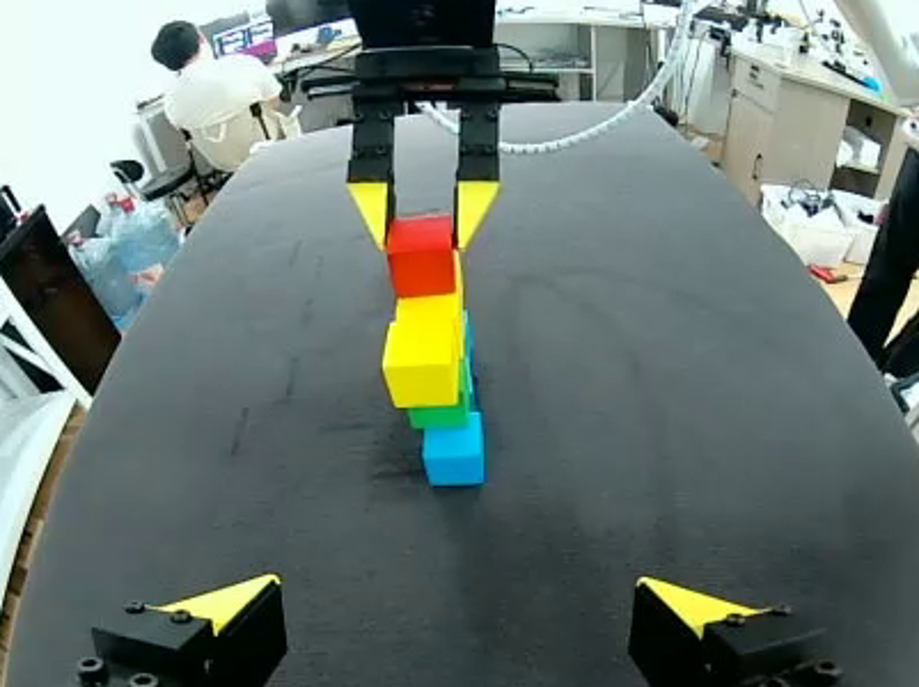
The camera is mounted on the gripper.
In the robot's view, is the red cube @ [420, 243] wider than 2 centimetres? Write 1 for yes and 0 for no. Answer: 1
what's the camera-frame offset from the blue cube @ [450, 449] to the red cube @ [420, 243] (left/right, up/down, forward/back)? [centimetres] Answer: Left 1.4 centimetres, then up 9.8 centimetres, then back 3.3 centimetres
